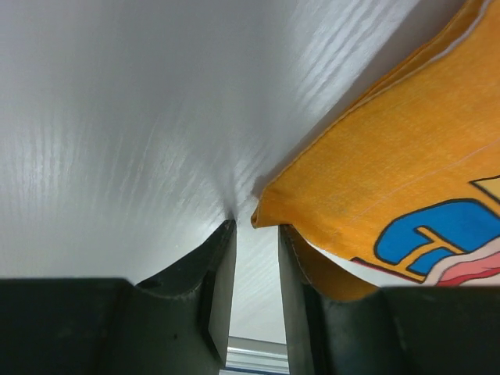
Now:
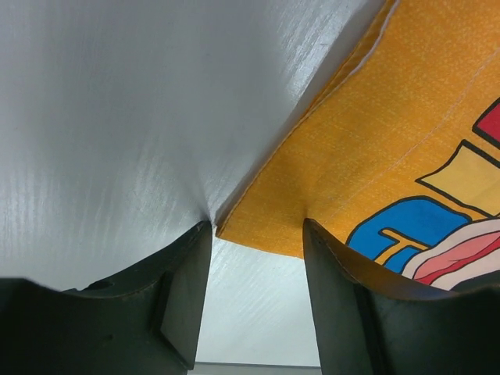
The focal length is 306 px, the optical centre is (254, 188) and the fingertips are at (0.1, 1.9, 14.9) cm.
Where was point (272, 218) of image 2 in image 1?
[305, 203]
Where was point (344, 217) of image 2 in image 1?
[380, 211]
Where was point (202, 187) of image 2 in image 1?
[233, 170]
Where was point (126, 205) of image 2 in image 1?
[152, 179]
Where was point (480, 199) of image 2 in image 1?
out of view
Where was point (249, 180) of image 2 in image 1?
[288, 161]
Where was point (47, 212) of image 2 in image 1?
[72, 178]
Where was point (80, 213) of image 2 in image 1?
[105, 182]
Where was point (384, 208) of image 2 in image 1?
[427, 207]
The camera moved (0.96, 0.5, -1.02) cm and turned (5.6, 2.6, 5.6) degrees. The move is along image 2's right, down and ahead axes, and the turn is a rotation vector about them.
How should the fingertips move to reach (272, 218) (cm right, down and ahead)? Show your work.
Match in image 1: (305, 203)
Lens distortion: small
With the camera's turn undone = (305, 203) rotated by (-5.6, -2.6, -5.6) degrees = (294, 229)
Disparity in x = 294 - 272 = 22 px
Pixels from centre = 294 - 254 = 40 px
Depth = (focal length × move right - pixels from centre × move ahead) / disparity = (306 × 0.96 - 40 × (-1.02)) / 22 = (293.76 - (-40.8)) / 22 = 334.56 / 22 = 15.2 cm
Right of the camera = (x - centre x) × depth / focal length = (272 - 254) × 15.2 / 306 = 0.9 cm
Down from the camera = (y - centre y) × depth / focal length = (218 - 188) × 15.2 / 306 = 1.5 cm
From the fingertips = (right, down, depth) - fingertips = (0.9, 1.5, 15.2) - (0.1, 1.9, 14.9) = (0.8, -0.4, 0.3) cm
Between the fingers? yes
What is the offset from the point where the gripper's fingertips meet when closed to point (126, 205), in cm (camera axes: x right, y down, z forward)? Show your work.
Match in image 1: (152, 179)
Lens distortion: small
With the camera's turn undone = (152, 179) rotated by (-5.6, -2.6, -5.6) degrees = (137, 220)
Disparity in y = 220 - 205 = 15 px
Pixels from centre = 220 - 188 = 32 px
Depth = (focal length × move down - pixels from centre × move ahead) / disparity = (306 × 0.5 - 32 × (-1.02)) / 15 = (153 - (-32.64)) / 15 = 185.64 / 15 = 12.4 cm
Right of the camera = (x - centre x) × depth / focal length = (126 - 254) × 12.4 / 306 = -5.2 cm
Down from the camera = (y - centre y) × depth / focal length = (205 - 188) × 12.4 / 306 = 0.7 cm
From the fingertips = (right, down, depth) - fingertips = (-5.2, 0.7, 12.4) - (0.1, 1.9, 14.9) = (-5.3, -1.2, -2.5) cm
Between the fingers? no
